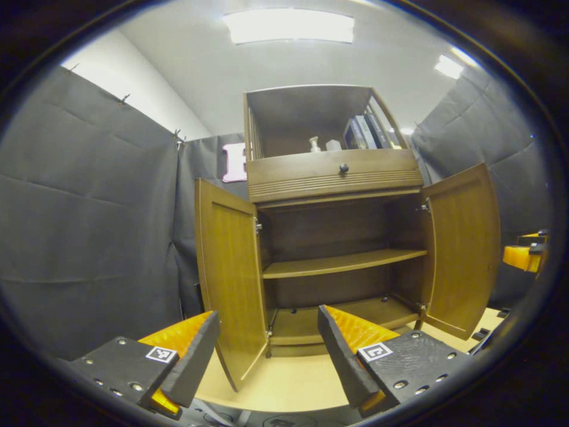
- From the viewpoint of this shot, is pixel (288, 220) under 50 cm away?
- No.
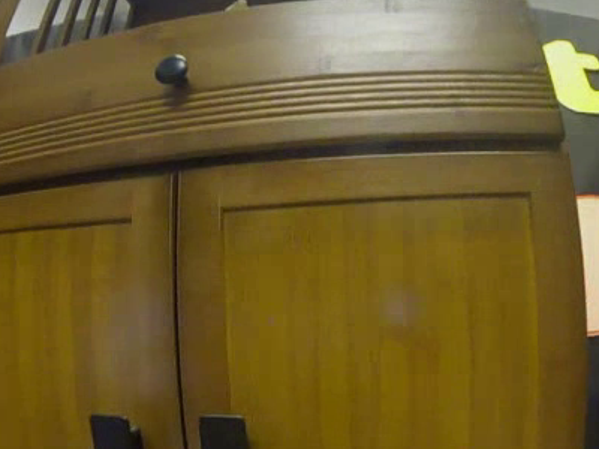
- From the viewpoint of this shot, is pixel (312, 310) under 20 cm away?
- No.
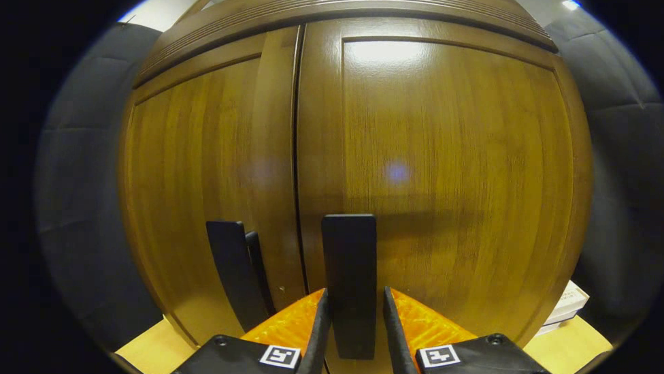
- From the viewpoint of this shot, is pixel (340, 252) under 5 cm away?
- No.
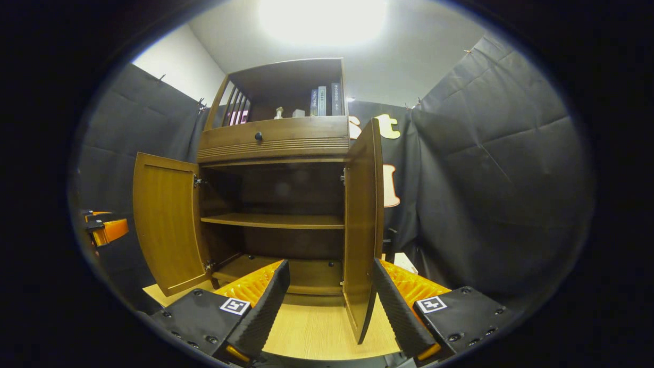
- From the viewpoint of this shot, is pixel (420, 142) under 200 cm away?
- Yes.
